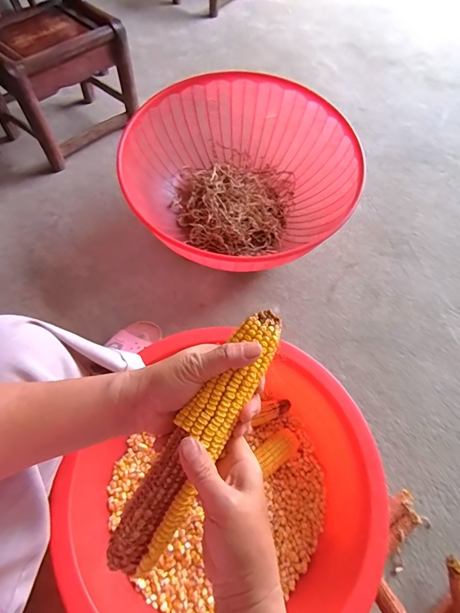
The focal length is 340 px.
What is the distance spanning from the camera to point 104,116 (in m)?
1.224

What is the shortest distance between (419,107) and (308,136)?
0.755 m

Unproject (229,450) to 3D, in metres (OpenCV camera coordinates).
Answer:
(0.000, 0.123, 0.295)

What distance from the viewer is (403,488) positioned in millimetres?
687

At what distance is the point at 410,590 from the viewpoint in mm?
617

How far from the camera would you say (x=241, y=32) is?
1.636 metres

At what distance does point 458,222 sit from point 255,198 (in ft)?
2.143

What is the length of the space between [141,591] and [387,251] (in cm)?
97.1

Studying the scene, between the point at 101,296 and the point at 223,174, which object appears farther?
the point at 223,174

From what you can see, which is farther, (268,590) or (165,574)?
(165,574)

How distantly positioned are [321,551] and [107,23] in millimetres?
1345

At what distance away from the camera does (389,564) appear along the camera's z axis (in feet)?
2.044

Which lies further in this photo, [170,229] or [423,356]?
[170,229]

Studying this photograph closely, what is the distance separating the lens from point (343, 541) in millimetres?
575

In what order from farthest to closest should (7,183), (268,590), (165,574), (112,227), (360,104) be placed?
(360,104)
(7,183)
(112,227)
(165,574)
(268,590)

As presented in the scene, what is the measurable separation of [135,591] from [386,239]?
1009mm

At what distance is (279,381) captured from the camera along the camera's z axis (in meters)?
0.722

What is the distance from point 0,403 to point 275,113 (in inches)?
40.11

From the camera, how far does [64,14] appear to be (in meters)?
0.980

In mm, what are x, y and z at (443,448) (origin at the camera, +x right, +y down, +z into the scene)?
(456, 301, 734)

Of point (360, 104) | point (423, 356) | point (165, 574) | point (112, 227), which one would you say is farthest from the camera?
point (360, 104)

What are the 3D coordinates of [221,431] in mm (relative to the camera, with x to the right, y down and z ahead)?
(-7, 102, 281)

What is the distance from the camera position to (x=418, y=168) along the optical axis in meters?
1.212
